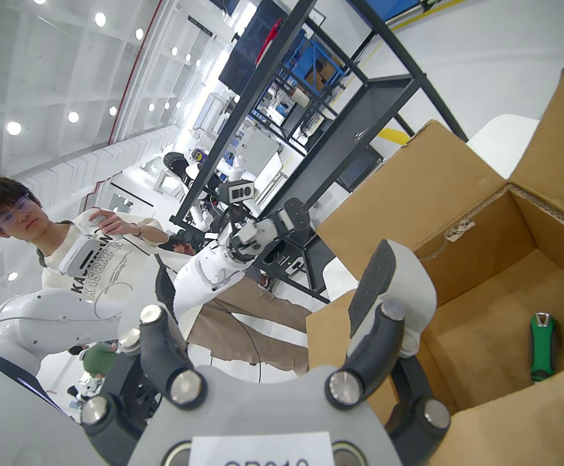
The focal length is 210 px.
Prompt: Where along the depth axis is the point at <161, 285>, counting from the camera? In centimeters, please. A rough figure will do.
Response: 9 cm

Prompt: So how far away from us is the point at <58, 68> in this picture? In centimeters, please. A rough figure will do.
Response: 271 cm

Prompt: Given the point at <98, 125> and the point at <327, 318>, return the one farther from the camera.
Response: the point at <98, 125>

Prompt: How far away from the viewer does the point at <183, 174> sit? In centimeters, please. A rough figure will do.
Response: 146 cm

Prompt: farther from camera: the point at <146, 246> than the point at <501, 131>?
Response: yes

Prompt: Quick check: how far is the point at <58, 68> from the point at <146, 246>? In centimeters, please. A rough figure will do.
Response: 407 cm

